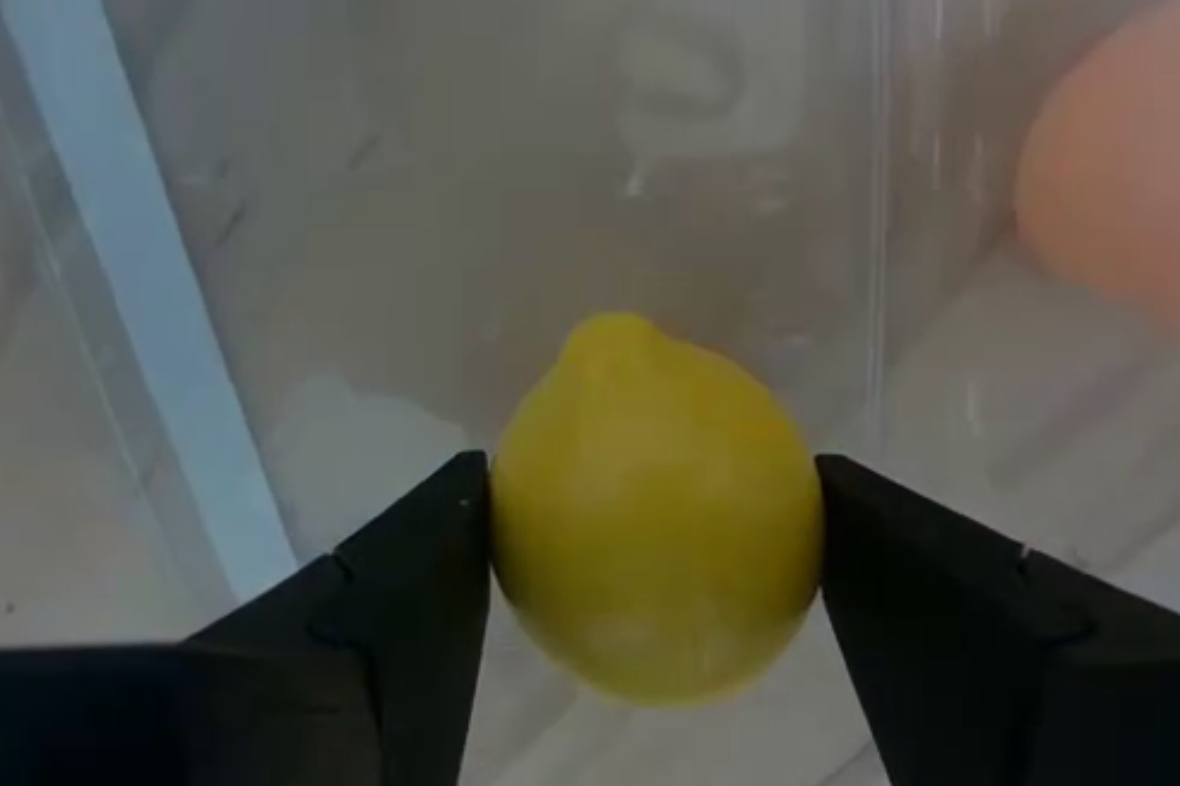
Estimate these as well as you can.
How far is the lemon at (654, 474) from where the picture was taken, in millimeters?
Looks like 83 mm.
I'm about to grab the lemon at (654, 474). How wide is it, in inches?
That'd be about 1.6 in.
